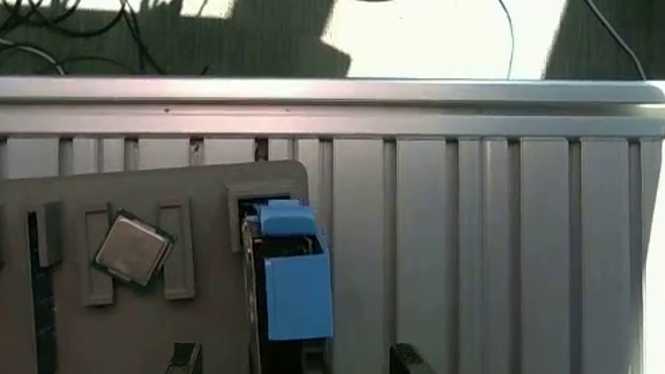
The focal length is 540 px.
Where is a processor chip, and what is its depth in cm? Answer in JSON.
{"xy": [132, 251], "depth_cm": 30.5}
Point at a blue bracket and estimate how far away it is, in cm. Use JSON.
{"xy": [298, 290], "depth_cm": 16.8}
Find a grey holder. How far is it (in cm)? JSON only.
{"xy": [12, 208], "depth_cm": 31.4}
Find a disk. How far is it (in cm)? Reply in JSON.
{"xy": [271, 366], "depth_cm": 17.1}
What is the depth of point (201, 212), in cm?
31.6
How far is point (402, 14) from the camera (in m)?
1.196
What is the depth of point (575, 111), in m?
0.337
